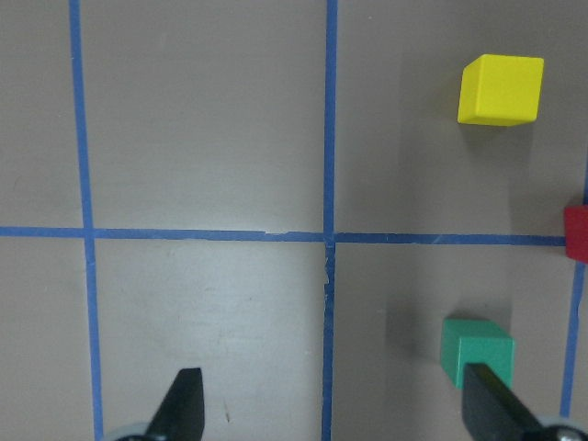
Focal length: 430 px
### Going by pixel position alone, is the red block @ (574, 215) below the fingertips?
No.

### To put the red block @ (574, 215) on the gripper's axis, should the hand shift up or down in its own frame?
Shift up.

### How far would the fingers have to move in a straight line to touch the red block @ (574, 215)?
I estimate 33.7 cm.

